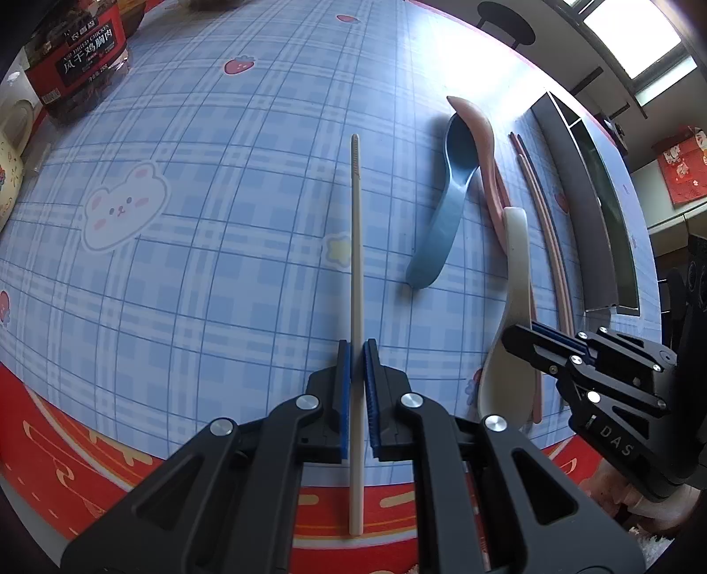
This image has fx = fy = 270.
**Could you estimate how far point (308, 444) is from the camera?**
Approximately 6.6 centimeters

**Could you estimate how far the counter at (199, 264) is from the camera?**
Approximately 12.0 centimeters

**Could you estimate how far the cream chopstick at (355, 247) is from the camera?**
Approximately 12.8 centimeters

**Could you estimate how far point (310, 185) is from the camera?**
Approximately 14.3 centimeters

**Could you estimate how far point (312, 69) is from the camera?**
Approximately 16.5 centimeters

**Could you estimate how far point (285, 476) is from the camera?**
Approximately 5.0 centimeters

